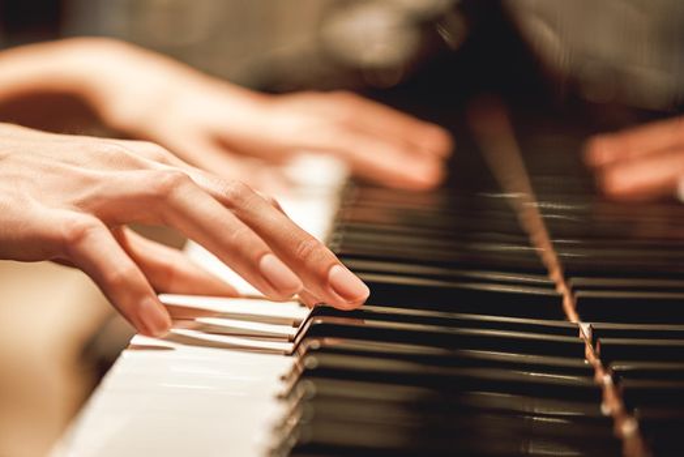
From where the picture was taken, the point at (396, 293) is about 18.5 inches away.
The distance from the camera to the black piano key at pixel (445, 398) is 15.2 inches.
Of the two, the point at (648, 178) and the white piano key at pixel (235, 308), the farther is the point at (648, 178).
